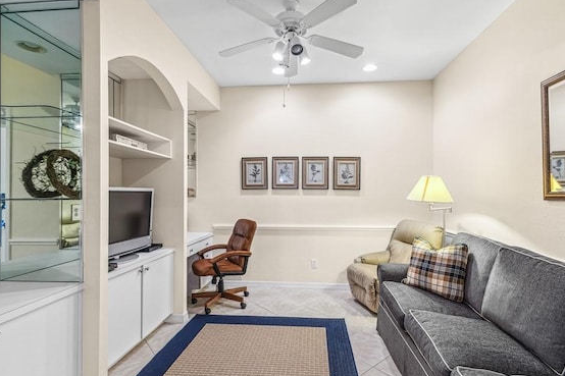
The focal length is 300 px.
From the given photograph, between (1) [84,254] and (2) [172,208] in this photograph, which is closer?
(1) [84,254]

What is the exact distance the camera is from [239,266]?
3540mm

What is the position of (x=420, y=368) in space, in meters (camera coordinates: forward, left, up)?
(1.74, -0.82, -1.07)

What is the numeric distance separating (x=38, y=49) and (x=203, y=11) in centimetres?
121

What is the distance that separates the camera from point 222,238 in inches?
168

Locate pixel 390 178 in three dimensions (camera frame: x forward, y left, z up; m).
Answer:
(4.09, -1.47, 0.12)

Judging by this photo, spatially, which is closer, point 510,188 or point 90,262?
point 90,262

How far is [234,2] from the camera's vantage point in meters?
1.96

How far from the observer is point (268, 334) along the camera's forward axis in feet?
9.05

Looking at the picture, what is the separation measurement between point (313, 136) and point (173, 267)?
2448mm

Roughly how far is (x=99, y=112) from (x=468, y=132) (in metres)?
3.32

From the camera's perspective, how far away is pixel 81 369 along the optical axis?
1.87 m

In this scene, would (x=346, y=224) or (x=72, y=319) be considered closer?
(x=72, y=319)

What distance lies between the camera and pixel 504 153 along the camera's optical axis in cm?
253

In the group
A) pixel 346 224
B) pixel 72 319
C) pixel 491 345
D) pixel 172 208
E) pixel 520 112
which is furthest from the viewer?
pixel 346 224

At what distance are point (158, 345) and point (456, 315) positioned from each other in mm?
2404

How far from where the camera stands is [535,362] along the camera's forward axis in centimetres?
142

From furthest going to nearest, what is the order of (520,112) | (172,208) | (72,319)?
(172,208) > (520,112) > (72,319)

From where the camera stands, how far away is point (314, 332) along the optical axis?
2810 millimetres

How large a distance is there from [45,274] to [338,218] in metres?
3.18

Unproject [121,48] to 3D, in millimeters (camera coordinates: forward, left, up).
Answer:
(2158, 1120, 973)

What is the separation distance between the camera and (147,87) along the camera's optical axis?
3.20m

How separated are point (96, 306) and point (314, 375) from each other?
1545 mm
